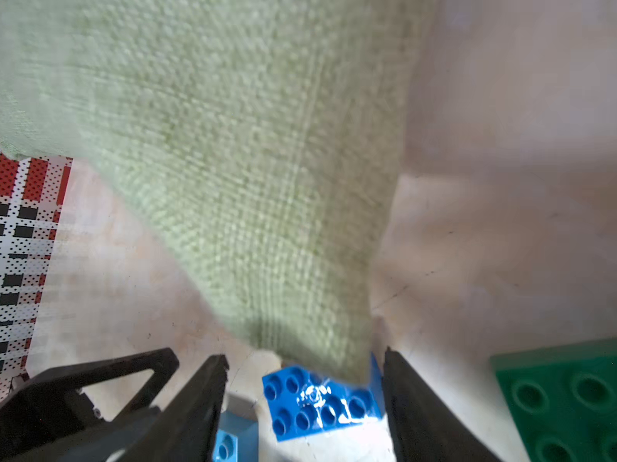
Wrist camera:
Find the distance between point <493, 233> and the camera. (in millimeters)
121 mm
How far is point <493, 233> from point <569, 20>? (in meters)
0.092 m
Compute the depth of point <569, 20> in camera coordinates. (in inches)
4.6 in
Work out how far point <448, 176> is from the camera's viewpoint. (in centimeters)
13.2 cm
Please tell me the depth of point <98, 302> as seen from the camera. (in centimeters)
30.9 cm
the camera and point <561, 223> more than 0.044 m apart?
yes
